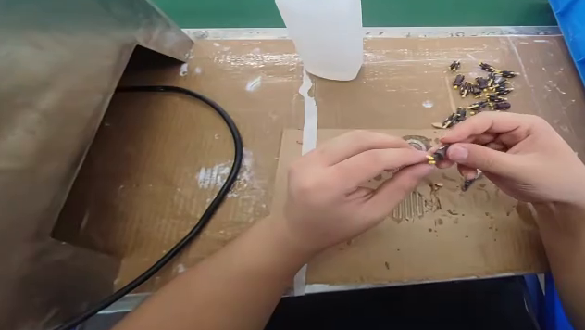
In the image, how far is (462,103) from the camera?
1.049 ft

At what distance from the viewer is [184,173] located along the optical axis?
38.7cm

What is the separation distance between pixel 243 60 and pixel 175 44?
0.273 ft

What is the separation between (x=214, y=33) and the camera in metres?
0.444

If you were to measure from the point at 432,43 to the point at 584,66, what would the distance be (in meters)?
0.217

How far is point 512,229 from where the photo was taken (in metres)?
0.273

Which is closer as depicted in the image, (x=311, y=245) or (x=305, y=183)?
(x=305, y=183)

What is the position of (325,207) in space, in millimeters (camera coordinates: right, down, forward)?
(23, 36, 201)

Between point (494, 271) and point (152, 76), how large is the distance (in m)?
0.504

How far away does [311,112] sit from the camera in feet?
1.206

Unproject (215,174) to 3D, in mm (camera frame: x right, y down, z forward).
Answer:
(-78, 11, 375)

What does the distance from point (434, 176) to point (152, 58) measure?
0.425m

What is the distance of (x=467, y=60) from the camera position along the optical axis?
33.0cm

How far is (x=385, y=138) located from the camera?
213mm

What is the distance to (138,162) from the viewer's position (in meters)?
0.406

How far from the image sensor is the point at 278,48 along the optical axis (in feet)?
1.341

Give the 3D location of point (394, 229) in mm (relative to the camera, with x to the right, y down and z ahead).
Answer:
(105, 89, 304)

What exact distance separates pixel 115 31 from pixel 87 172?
209mm

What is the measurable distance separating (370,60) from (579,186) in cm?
31.2
